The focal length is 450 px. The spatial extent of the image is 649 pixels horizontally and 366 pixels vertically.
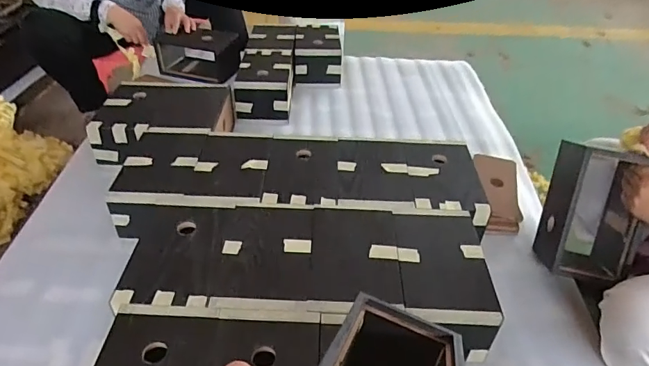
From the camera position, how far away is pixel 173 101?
1132mm

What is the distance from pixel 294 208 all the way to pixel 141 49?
3.528ft

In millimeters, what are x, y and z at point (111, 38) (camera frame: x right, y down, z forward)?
(-704, -477, 1502)

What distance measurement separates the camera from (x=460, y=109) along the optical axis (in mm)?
1332

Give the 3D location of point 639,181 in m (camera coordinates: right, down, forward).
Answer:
(0.492, -0.003, 0.709)

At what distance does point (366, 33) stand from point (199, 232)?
224.7 centimetres

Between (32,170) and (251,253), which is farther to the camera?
(32,170)

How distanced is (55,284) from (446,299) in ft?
2.080

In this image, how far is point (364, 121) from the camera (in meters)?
1.251

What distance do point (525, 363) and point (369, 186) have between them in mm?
377

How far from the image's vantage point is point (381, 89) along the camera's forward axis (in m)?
1.411

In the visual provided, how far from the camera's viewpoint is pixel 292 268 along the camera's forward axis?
2.247ft

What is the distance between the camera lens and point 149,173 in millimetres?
851

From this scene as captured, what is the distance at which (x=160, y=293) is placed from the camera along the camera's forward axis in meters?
0.632

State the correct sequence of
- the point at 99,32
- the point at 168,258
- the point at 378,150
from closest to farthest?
the point at 168,258 < the point at 378,150 < the point at 99,32

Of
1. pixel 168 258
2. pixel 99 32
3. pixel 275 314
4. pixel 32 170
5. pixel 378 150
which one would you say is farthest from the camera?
pixel 99 32

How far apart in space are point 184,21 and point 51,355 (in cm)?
110.7

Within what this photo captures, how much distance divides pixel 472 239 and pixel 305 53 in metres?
0.872

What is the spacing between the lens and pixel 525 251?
0.878 m

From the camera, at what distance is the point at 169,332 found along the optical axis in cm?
58.1

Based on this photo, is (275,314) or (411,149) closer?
(275,314)

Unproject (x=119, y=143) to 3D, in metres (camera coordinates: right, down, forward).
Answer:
(-0.448, -0.086, 0.995)

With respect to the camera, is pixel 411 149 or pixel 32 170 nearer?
pixel 411 149
